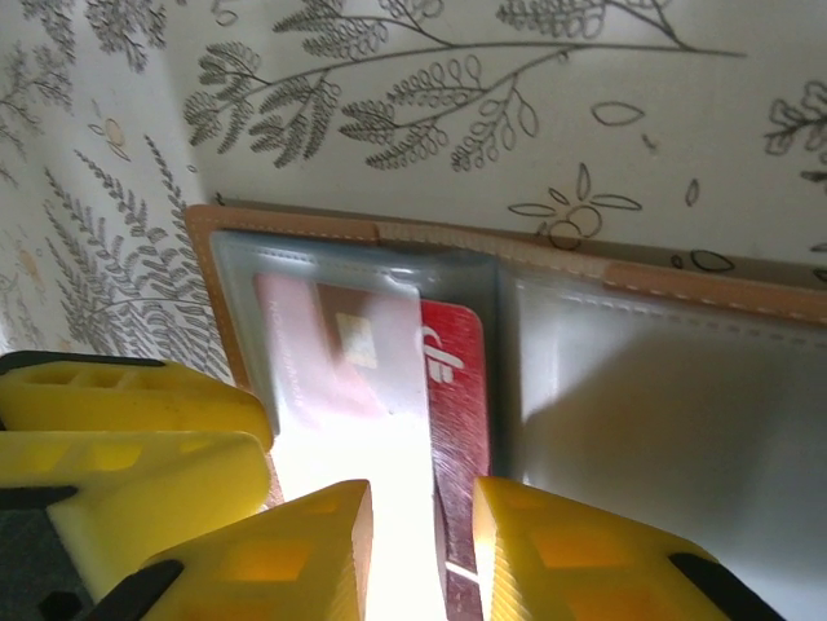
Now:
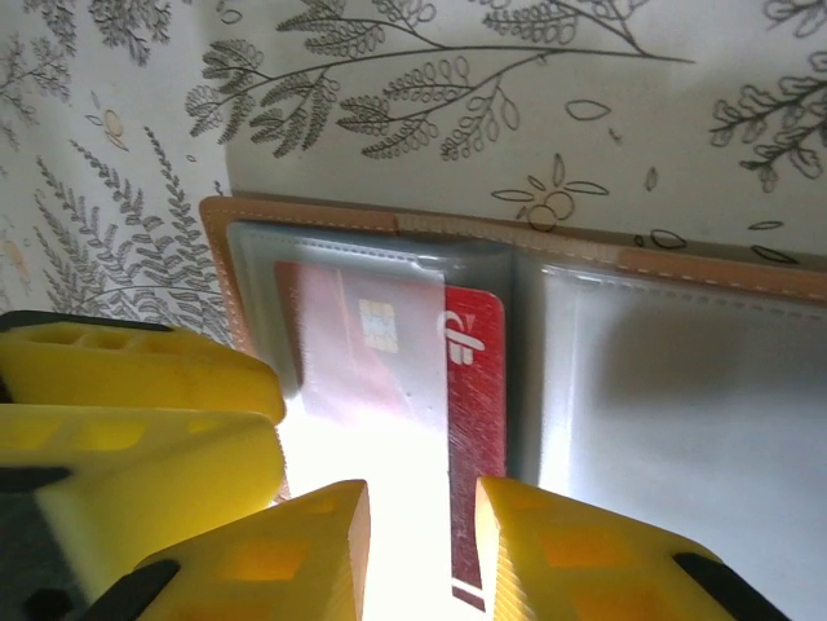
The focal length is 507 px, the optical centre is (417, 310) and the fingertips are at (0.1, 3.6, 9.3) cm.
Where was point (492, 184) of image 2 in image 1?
[509, 197]
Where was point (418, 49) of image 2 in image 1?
[424, 48]
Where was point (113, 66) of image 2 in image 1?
[111, 73]
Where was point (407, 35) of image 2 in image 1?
[413, 33]
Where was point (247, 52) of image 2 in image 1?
[244, 55]
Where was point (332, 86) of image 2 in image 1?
[333, 90]
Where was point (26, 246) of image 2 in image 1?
[39, 256]
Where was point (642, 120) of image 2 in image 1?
[682, 125]
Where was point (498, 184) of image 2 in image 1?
[515, 197]
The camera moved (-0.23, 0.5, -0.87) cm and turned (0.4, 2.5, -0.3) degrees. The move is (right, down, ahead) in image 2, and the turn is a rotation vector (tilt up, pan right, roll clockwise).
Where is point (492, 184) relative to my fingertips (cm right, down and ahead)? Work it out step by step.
Same point in image 1: (509, 197)
Lens distortion: small
Without the rotation = (509, 197) rotated by (-0.4, -2.5, 0.3) degrees = (487, 202)
Disparity in y = 202 - 184 = 18 px
Pixels from centre = 202 - 310 = -108 px
Depth = (focal length × move down - pixels from centre × move ahead) / disparity = (507 × 0.5 - (-108) × (-0.87)) / 18 = (253.5 - 93.96) / 18 = 159.54 / 18 = 8.9 cm
Right of the camera = (x - centre x) × depth / focal length = (492 - 417) × 8.9 / 507 = 1.3 cm
Down from the camera = (y - centre y) × depth / focal length = (184 - 310) × 8.9 / 507 = -2.2 cm
From the fingertips = (right, down, depth) - fingertips = (1.3, -2.2, 8.9) - (0.1, 3.6, 9.3) = (1.2, -5.8, -0.4) cm
Between the fingers? no
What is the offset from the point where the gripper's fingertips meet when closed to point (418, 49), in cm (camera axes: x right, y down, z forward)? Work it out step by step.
Same point in image 1: (424, 48)
Lens distortion: small
Without the rotation = (424, 48) rotated by (-0.4, -2.5, 0.3) degrees = (403, 52)
Disparity in x = 403 - 418 = -15 px
Pixels from centre = 403 - 417 = -14 px
Depth = (focal length × move right - pixels from centre × move ahead) / disparity = (507 × (-0.23) - (-14) × (-0.87)) / (-15) = (-116.61 - 12.18) / (-15) = -128.79 / (-15) = 8.6 cm
Right of the camera = (x - centre x) × depth / focal length = (418 - 417) × 8.6 / 507 = 0.0 cm
Down from the camera = (y - centre y) × depth / focal length = (49 - 310) × 8.6 / 507 = -4.4 cm
From the fingertips = (right, down, depth) - fingertips = (0.0, -4.4, 8.6) - (0.1, 3.6, 9.3) = (-0.1, -8.0, -0.7) cm
Between the fingers? no
